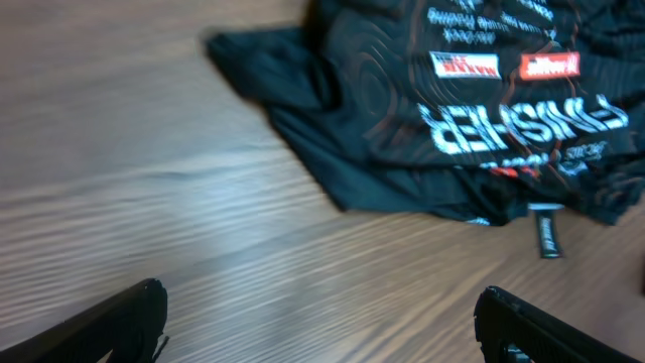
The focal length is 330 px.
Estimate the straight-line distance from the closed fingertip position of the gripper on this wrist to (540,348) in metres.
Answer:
0.054

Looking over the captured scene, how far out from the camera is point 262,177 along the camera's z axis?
24.5 centimetres

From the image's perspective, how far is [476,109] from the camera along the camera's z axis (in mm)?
327

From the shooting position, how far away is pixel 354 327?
0.249 m

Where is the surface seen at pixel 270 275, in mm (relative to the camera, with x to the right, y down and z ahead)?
(-38, 67, 234)

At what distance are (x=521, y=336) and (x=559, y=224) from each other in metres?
0.356

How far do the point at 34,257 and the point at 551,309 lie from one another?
431 mm

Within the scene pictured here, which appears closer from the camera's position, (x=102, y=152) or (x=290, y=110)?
(x=102, y=152)

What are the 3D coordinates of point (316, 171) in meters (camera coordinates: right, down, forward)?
(-0.005, -0.008, 0.258)

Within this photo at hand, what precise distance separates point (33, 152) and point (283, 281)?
6.95 inches

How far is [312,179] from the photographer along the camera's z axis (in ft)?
0.852

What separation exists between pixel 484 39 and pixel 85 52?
0.354 meters

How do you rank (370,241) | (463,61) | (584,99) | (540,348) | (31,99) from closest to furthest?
(540,348) < (31,99) < (370,241) < (463,61) < (584,99)

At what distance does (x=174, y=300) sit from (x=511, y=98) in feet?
1.204

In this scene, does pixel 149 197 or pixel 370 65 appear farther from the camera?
pixel 370 65

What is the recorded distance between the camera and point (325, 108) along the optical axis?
25.2cm

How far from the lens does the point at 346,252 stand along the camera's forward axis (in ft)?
0.849

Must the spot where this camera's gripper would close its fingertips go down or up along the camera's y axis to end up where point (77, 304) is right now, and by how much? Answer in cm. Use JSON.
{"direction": "down", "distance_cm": 3.7}

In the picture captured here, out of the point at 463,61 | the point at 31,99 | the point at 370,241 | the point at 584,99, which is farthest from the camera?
the point at 584,99

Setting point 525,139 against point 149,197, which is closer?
point 149,197

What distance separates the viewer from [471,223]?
1.020ft

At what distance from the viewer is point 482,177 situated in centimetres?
31.5

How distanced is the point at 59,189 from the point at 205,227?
3.46 inches

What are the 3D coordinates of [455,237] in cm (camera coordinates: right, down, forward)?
(12.1, 5.1, 30.1)

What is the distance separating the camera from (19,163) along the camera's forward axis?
192mm

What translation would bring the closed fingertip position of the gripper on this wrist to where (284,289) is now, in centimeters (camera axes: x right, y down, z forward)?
(-2.7, 4.4, 14.0)

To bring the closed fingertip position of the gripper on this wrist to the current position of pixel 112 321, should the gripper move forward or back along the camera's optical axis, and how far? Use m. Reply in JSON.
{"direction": "back", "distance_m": 0.024}
